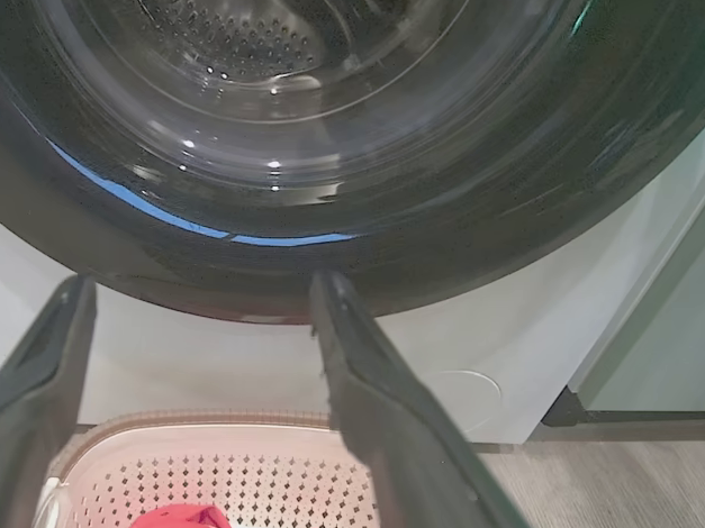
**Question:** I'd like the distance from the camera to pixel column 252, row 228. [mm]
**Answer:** approx. 361 millimeters

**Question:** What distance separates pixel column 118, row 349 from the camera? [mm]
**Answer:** approx. 461 millimeters

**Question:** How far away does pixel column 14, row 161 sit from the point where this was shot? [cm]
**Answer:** approx. 30 centimeters

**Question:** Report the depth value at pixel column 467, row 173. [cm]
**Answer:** approx. 36 centimeters

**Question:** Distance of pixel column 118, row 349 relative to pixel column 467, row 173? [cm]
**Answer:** approx. 32 centimeters

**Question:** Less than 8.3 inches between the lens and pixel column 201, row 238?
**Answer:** no

